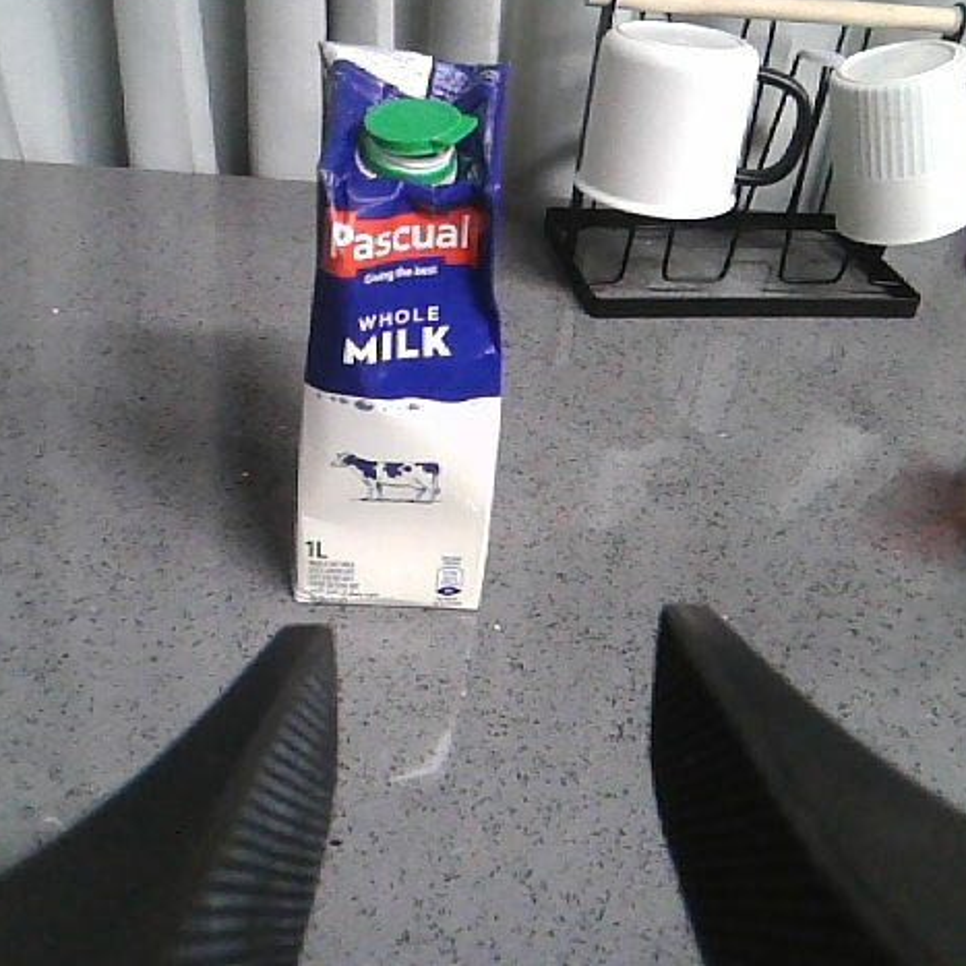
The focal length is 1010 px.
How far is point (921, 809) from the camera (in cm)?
7.6
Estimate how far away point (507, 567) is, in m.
0.434
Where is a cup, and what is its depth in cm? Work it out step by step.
Position in the image: (677, 81)
Edges: (681, 217), (715, 30)
Size in the image = √((715 - 681)² + (217 - 30)²) = 190 px
Actual size ≈ 10.2 cm
Depth = focal length · actual size / size in the image = 1010 · 10.2 / 190 = 54.2 cm
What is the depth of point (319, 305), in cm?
32.0
